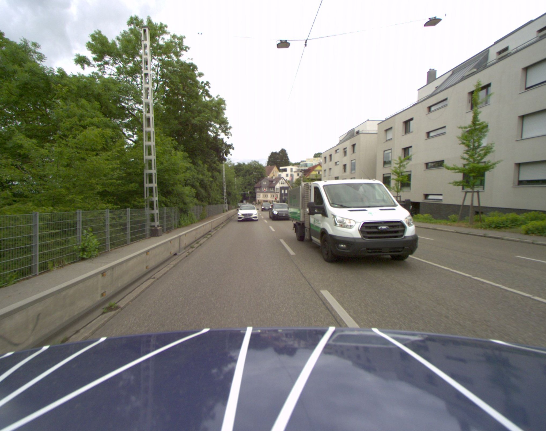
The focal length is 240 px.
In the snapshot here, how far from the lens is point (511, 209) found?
16.7 meters

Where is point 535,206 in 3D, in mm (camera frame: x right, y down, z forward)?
(14766, -547, 15407)

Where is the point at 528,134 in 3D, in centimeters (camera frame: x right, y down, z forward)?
(1499, -482, 1585)

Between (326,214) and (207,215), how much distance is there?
57.2 feet

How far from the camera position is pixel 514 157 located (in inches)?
644

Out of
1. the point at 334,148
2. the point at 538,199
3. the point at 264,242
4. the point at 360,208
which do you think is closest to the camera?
the point at 360,208

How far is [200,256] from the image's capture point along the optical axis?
7.72m

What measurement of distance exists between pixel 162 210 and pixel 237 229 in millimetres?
4912

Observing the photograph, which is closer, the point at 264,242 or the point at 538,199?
the point at 264,242

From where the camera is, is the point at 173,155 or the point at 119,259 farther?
the point at 173,155

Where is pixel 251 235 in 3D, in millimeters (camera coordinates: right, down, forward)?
(-1168, 1022, 12300)

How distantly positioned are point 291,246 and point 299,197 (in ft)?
6.00

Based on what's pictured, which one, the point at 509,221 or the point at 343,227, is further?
the point at 509,221

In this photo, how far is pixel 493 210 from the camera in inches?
703

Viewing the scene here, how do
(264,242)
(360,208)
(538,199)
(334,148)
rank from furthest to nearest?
(334,148)
(538,199)
(264,242)
(360,208)

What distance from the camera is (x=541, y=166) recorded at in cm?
1526

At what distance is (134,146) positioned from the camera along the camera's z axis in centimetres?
1166

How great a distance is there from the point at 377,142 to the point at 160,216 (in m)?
34.7

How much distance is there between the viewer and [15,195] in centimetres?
602

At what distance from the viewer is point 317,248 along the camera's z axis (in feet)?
23.1

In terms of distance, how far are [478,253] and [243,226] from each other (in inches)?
490

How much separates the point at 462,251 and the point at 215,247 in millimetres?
8449

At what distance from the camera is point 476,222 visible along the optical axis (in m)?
15.8
